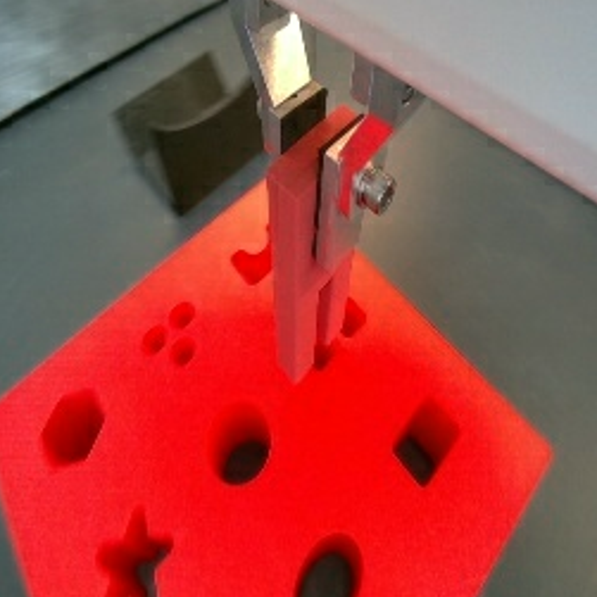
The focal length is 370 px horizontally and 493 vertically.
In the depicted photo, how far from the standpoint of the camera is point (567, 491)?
0.235 metres

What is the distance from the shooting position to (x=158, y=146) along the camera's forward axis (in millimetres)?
298

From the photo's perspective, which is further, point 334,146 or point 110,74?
point 110,74

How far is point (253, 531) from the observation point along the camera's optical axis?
18.1 cm

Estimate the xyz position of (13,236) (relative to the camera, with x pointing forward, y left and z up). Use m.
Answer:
(0.337, 0.265, 0.043)

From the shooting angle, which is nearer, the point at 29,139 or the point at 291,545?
the point at 291,545

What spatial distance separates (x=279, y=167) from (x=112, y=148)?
1.122 ft

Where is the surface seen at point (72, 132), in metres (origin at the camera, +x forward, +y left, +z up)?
(0.404, 0.250, 0.138)

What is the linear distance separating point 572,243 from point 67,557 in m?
0.398

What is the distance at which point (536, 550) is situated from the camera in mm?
221

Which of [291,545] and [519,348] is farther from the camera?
[519,348]

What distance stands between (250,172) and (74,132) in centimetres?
20.8

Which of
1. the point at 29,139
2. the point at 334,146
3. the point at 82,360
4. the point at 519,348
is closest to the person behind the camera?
the point at 334,146

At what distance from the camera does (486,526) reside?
18.1 centimetres

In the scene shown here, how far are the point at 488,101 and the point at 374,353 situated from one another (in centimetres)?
16.8

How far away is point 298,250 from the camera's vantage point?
128 millimetres

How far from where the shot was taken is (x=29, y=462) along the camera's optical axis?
0.646ft

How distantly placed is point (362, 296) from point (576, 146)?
0.183 metres

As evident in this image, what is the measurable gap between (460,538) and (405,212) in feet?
0.717

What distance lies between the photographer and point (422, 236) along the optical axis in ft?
1.077

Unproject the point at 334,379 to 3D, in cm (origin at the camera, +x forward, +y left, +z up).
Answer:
(21.6, -2.1, -3.5)

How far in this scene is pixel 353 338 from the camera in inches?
8.96

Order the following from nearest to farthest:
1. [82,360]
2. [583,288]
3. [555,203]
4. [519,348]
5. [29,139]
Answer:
1. [82,360]
2. [519,348]
3. [583,288]
4. [555,203]
5. [29,139]
